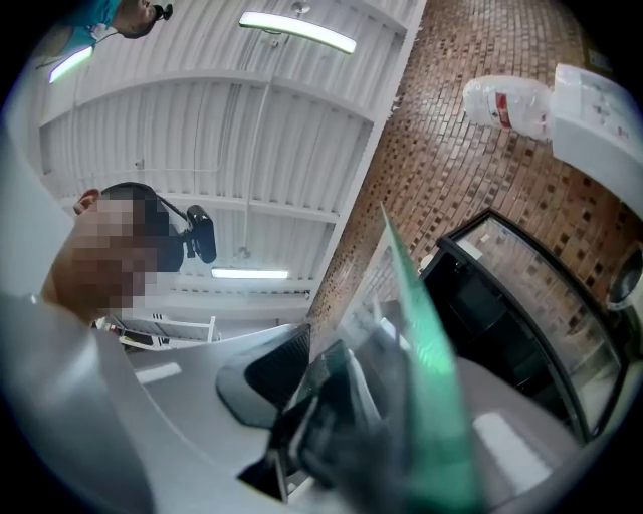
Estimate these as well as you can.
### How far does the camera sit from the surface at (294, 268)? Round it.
Its depth is about 294 cm.

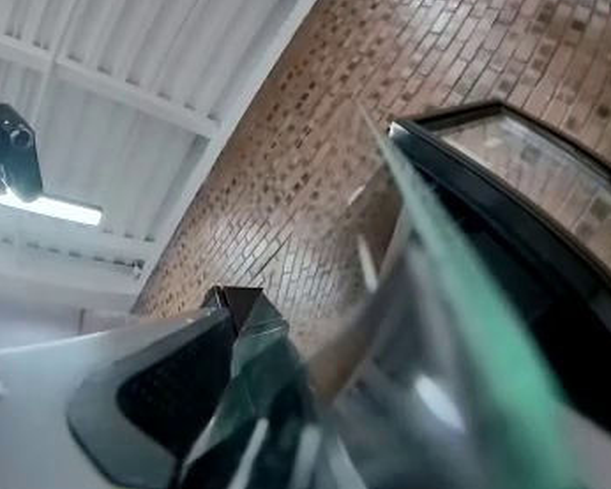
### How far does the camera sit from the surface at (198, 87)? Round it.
Its depth is about 175 cm.

